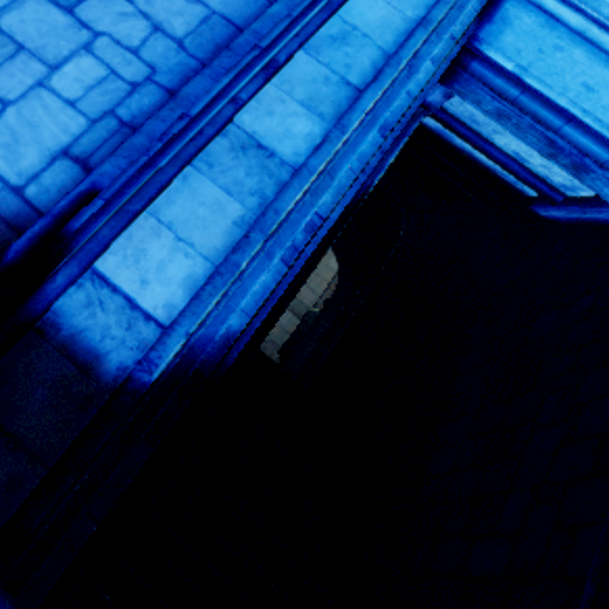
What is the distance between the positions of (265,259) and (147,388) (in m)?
0.83

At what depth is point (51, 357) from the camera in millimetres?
2343

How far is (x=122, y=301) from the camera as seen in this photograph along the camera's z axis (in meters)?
2.52

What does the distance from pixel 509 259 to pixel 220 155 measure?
6.50 m

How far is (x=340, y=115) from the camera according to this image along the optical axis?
3265 millimetres

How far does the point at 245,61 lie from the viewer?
3.38 meters

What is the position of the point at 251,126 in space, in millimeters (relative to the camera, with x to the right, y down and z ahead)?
(-257, -846, 3042)

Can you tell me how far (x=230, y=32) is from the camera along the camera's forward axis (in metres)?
3.70

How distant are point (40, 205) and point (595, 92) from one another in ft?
12.2

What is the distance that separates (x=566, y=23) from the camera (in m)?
4.34

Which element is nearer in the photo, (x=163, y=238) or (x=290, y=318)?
(x=163, y=238)

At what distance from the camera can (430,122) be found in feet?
27.2

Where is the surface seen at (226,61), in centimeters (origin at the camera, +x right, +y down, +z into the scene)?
(-43, -135, 350)

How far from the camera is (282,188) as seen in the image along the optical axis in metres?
2.97

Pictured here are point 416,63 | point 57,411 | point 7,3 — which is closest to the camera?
point 57,411

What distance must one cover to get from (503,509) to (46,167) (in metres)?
3.98

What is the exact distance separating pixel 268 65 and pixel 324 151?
1.75ft

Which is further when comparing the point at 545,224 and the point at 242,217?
the point at 545,224

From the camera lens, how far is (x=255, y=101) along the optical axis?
310cm

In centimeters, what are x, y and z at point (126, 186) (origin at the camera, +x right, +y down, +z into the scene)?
(-80, -53, 283)

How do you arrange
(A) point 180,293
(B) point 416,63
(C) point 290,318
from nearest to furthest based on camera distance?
(A) point 180,293 → (B) point 416,63 → (C) point 290,318

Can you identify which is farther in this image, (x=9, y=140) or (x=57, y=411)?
(x=9, y=140)

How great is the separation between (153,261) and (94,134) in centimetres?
95
